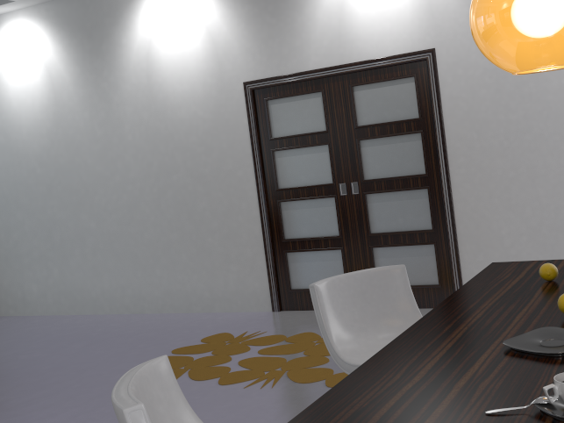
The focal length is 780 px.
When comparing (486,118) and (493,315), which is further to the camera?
(486,118)

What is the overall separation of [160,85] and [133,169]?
34.5 inches

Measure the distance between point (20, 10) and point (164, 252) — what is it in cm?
296

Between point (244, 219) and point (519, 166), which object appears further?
point (244, 219)

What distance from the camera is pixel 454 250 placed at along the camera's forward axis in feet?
20.1

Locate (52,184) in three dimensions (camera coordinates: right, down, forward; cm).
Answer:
(-238, -28, 809)

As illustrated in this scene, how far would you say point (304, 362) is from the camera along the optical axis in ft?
17.0

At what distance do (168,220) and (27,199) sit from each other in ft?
6.01

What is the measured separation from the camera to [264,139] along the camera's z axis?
22.5 feet

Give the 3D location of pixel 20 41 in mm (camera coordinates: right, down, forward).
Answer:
(-2709, -1761, 8056)

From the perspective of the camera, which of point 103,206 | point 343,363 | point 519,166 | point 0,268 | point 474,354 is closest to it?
point 474,354

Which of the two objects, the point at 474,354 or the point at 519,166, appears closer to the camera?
the point at 474,354

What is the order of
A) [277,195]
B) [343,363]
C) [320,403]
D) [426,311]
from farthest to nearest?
[277,195]
[426,311]
[343,363]
[320,403]

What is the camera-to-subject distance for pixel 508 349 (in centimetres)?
215

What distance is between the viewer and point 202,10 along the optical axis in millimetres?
6962

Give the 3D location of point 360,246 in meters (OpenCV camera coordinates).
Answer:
(0.66, 0.29, 6.54)

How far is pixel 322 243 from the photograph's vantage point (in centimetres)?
671

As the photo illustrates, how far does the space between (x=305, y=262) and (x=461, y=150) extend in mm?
1714

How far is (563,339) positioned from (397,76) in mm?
4282

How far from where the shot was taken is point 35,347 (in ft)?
22.4

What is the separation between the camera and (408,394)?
6.21 feet

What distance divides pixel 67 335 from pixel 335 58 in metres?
3.46

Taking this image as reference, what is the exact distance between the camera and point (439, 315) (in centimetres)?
266
